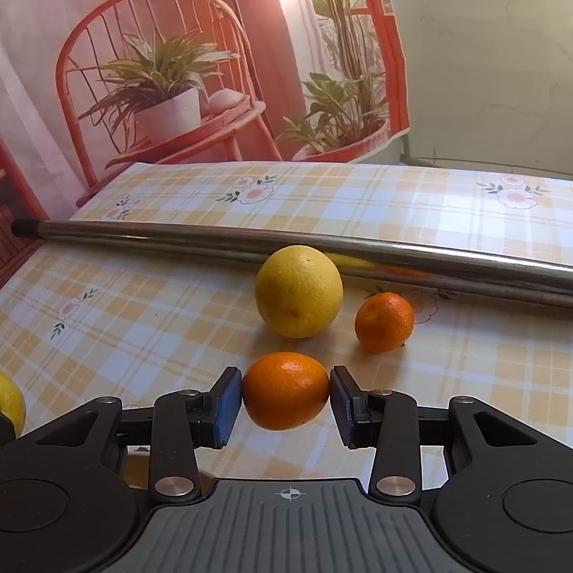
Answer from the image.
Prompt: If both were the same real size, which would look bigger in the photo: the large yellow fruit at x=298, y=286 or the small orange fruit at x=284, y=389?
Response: the small orange fruit

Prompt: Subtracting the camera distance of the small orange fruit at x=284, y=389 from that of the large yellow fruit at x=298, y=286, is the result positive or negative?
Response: positive

